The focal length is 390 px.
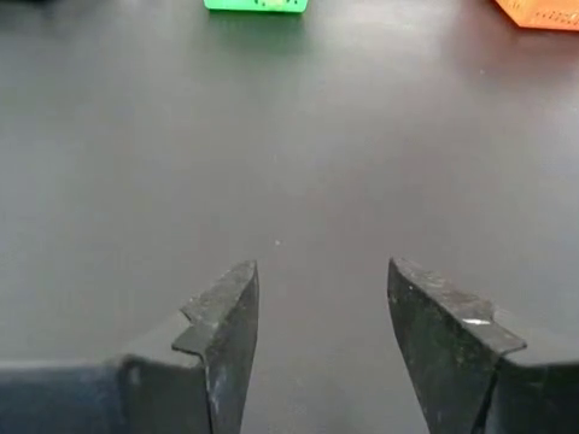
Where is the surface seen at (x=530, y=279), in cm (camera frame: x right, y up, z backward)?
(11.0, -2.8, -17.9)

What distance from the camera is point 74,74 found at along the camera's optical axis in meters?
0.263

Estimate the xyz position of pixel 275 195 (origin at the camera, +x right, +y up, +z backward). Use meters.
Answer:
(-0.007, 0.011, -0.200)

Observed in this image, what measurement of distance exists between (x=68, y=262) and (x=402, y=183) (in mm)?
167

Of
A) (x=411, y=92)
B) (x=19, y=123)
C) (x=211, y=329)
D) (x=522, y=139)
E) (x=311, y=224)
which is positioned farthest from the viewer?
(x=411, y=92)

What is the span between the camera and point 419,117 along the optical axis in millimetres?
259

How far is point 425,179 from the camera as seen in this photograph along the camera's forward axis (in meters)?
0.219

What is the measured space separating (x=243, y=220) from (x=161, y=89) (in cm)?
12.7

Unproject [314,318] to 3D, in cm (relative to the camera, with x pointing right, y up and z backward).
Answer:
(1.0, -4.1, -15.7)

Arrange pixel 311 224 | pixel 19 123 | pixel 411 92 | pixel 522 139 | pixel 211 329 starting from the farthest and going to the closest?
pixel 411 92
pixel 522 139
pixel 19 123
pixel 311 224
pixel 211 329

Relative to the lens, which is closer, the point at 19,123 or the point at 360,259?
the point at 360,259

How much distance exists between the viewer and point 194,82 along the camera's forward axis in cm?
26.7

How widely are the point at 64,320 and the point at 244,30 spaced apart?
0.885 feet

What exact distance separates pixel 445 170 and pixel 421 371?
163mm

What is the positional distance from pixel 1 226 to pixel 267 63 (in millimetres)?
203

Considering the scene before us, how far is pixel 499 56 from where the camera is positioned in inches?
13.08

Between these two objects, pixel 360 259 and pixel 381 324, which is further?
pixel 360 259

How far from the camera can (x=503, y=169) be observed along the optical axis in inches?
9.06

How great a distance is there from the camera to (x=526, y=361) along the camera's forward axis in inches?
2.24

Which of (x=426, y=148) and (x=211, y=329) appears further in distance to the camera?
(x=426, y=148)

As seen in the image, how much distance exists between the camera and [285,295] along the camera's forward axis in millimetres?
163

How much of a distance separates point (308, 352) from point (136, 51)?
25.7 cm

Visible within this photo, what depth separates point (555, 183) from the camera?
22.5 cm
